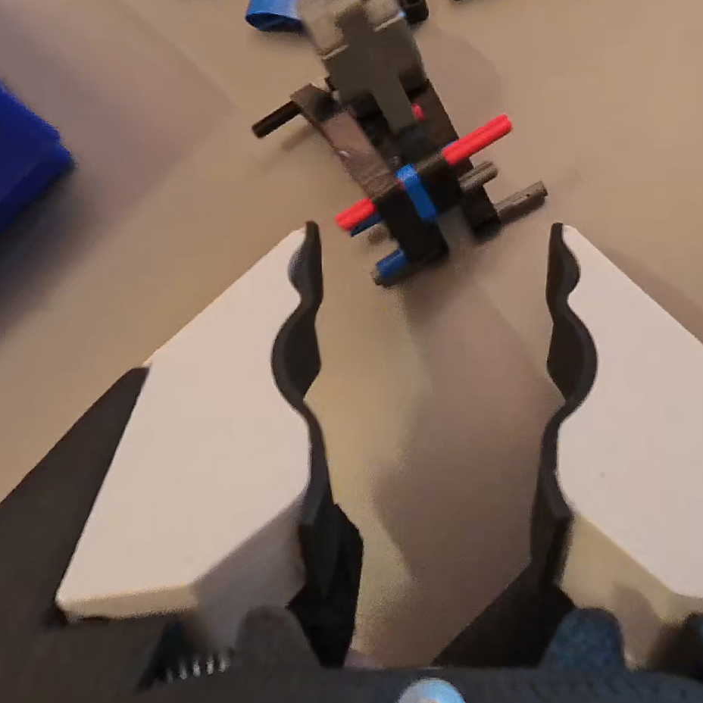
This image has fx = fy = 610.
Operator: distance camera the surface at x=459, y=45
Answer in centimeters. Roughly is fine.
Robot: 19 centimeters
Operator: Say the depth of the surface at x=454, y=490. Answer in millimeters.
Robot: 166 millimeters
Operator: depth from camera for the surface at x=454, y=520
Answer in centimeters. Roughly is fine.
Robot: 16 centimeters
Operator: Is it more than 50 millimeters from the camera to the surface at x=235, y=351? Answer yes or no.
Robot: yes
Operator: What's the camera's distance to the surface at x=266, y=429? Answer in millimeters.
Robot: 85 millimeters
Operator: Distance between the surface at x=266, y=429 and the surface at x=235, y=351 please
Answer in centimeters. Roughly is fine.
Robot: 2 centimeters
